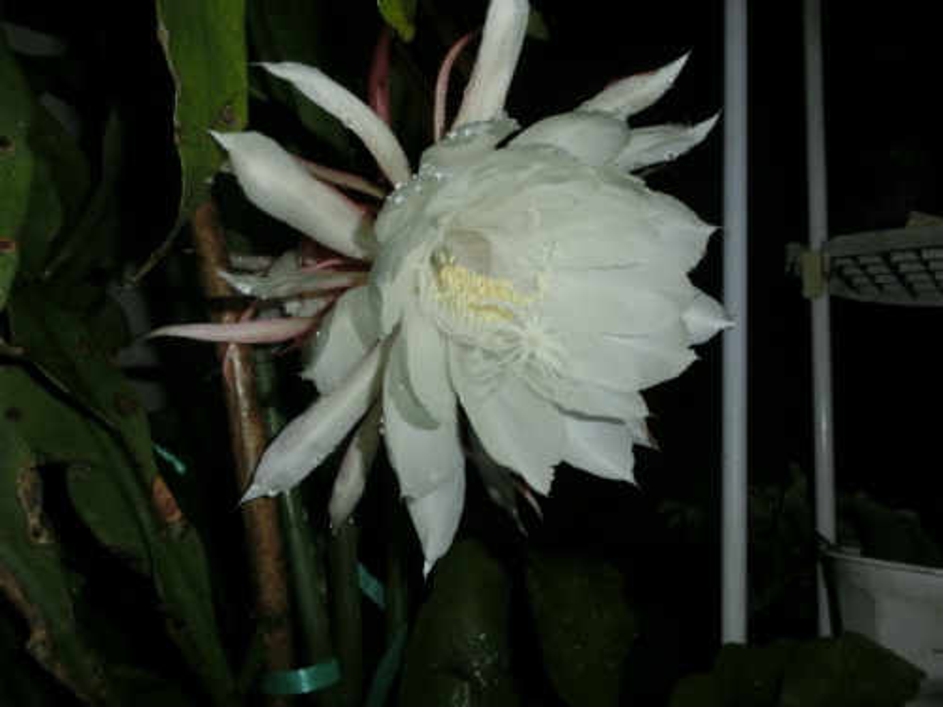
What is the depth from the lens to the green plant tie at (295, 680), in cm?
42.0
